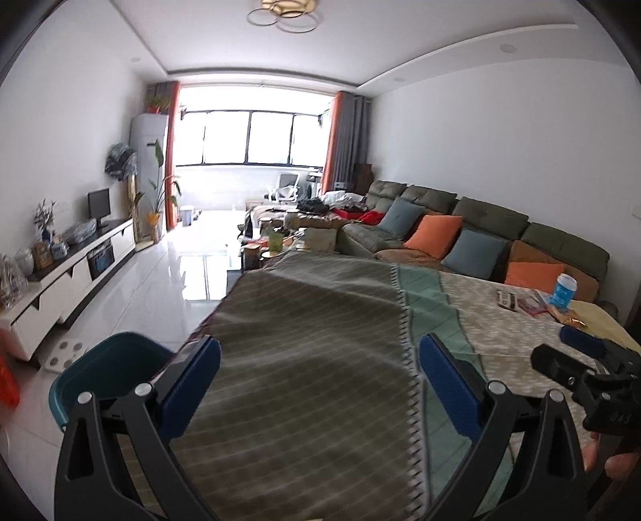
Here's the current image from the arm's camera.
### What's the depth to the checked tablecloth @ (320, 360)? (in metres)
0.2

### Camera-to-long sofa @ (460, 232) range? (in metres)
1.6

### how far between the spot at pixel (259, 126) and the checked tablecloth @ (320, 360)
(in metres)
5.0

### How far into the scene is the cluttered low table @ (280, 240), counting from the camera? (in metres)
1.2

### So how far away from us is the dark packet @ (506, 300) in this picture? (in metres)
0.4

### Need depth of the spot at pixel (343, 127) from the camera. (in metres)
3.3

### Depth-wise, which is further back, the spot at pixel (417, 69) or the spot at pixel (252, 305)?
spot at pixel (417, 69)

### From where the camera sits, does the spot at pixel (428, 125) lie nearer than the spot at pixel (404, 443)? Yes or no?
no

